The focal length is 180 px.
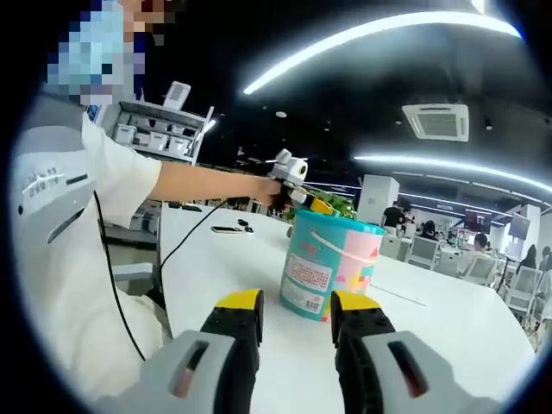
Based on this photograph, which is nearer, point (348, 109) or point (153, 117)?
point (153, 117)

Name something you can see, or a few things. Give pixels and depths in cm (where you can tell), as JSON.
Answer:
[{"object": "teal bucket", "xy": [326, 269], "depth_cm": 30.4}, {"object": "counter", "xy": [448, 319]}]

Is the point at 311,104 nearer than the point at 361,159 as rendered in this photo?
Yes

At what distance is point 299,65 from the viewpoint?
1861mm

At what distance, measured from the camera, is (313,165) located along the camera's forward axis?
18.443ft

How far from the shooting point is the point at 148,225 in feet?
6.778

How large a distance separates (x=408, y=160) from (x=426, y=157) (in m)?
0.487

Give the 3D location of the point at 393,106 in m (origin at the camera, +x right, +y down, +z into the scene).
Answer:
(1.556, -1.555, 2.047)

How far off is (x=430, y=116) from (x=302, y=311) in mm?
2666

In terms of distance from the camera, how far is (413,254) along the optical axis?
7.137 feet

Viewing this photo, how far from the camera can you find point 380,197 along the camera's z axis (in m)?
5.183

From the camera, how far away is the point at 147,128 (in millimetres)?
2436

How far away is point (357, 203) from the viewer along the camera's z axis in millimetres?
5727

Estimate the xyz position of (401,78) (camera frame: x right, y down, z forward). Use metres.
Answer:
(1.349, -1.599, 1.420)

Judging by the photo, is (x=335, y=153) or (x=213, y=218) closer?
(x=213, y=218)

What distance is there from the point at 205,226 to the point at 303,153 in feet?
15.927

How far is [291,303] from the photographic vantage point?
33.4cm

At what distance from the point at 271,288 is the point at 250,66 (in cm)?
289.0
